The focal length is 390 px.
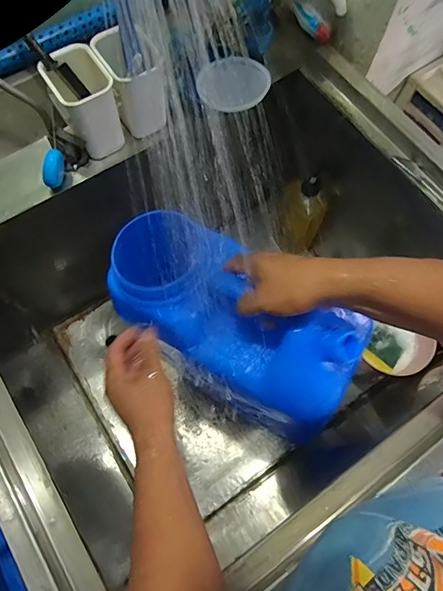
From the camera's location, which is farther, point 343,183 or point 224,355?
point 343,183

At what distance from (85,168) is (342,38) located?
45.1 centimetres

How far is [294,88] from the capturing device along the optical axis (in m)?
0.677

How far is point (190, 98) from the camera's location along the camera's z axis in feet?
1.962

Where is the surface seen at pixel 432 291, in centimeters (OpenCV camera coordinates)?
(16.6, -0.4, 31.0)

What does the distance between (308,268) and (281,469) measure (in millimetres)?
606

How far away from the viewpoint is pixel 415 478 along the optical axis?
42.1 centimetres

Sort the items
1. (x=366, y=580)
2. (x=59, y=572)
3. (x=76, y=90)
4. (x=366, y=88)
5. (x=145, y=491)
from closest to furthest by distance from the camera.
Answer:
1. (x=366, y=580)
2. (x=145, y=491)
3. (x=59, y=572)
4. (x=76, y=90)
5. (x=366, y=88)

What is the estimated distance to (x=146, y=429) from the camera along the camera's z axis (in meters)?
0.396

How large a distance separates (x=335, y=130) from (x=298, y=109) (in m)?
0.075

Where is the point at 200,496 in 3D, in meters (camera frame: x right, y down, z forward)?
(-0.042, 0.398, 0.783)

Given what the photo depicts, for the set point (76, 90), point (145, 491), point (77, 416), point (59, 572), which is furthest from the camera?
point (77, 416)

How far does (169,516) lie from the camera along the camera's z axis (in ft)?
1.148

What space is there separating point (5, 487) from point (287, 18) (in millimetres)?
773

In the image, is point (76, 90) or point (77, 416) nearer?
point (76, 90)

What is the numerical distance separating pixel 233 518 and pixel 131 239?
608 millimetres

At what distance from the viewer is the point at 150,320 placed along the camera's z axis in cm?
48.0

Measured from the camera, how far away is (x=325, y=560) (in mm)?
351

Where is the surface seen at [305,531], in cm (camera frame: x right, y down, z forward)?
(9.1, 25.5, 42.8)

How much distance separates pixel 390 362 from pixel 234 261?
46.8 centimetres

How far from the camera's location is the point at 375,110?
606mm

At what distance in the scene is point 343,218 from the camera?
88.7 cm

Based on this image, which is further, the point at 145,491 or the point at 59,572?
the point at 59,572
